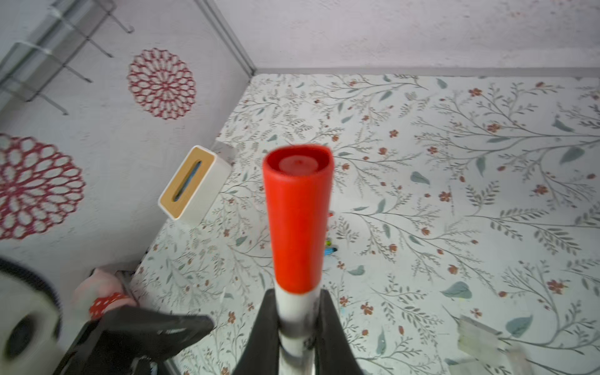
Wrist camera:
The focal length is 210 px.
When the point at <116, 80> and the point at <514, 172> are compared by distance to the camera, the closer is the point at <514, 172>.
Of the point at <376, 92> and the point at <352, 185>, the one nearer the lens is the point at <352, 185>.
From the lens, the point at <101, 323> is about 0.172 m away.
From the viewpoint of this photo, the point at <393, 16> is 0.411 m away.
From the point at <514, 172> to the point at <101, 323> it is 0.505 m.
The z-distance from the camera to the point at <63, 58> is 0.416 m.
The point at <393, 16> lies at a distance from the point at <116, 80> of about 0.636 m.
